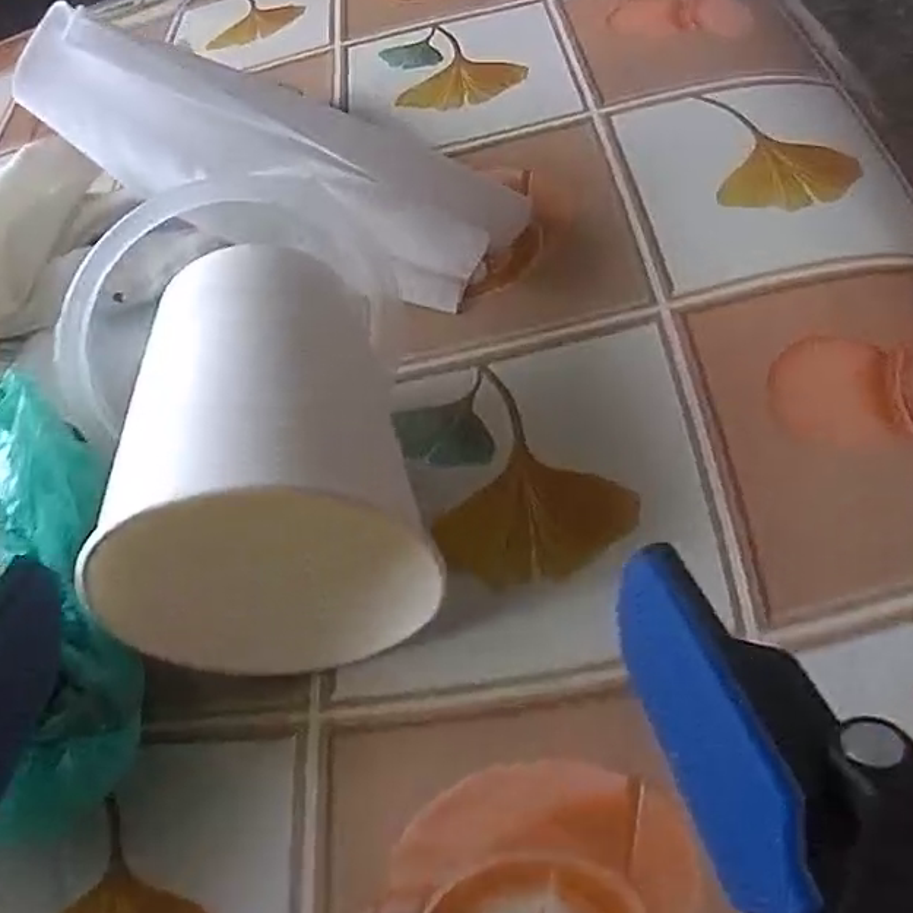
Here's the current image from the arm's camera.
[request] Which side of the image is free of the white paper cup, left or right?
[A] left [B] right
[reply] B
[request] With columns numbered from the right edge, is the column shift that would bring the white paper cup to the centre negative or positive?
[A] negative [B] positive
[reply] A
